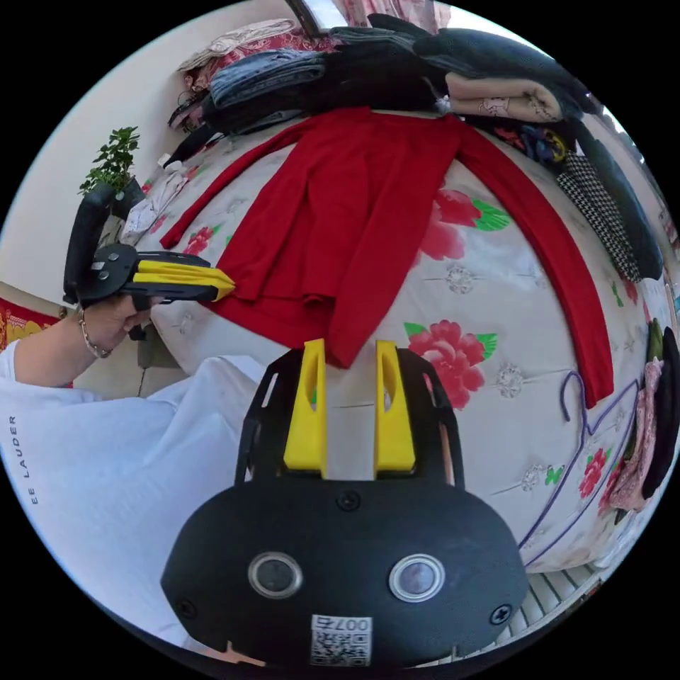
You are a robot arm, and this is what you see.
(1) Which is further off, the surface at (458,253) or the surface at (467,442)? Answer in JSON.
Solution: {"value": "surface at (458,253)"}
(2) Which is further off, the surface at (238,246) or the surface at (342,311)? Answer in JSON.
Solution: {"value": "surface at (238,246)"}
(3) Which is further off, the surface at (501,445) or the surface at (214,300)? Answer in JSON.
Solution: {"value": "surface at (214,300)"}
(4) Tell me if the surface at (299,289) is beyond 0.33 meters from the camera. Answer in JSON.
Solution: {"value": false}
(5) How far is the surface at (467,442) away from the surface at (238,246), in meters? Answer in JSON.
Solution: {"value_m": 0.378}
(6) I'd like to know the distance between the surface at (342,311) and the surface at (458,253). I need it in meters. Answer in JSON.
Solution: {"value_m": 0.153}
